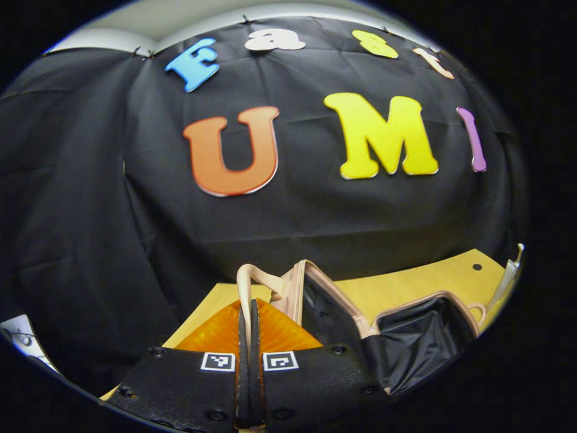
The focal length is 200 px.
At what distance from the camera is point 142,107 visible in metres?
0.448

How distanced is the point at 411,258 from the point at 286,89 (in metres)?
0.715

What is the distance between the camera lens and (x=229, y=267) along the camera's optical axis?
555mm

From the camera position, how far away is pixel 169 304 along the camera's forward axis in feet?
1.821

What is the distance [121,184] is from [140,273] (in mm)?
369

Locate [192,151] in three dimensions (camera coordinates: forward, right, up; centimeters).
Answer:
(48.5, -27.7, 22.3)

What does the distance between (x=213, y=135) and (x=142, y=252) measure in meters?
0.511

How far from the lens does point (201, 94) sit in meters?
0.450

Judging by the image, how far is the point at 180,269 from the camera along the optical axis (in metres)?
0.538

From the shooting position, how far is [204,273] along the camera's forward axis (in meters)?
0.553

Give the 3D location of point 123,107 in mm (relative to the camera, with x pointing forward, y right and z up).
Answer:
(430, -644, 535)

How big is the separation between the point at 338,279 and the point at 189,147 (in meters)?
0.654

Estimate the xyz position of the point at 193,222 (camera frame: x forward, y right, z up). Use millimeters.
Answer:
(519, -282, -19)

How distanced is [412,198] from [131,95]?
1143 millimetres

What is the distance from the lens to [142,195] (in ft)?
1.641

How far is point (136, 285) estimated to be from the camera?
0.447 metres

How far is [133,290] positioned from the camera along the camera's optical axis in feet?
1.402

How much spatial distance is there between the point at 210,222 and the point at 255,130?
0.327m
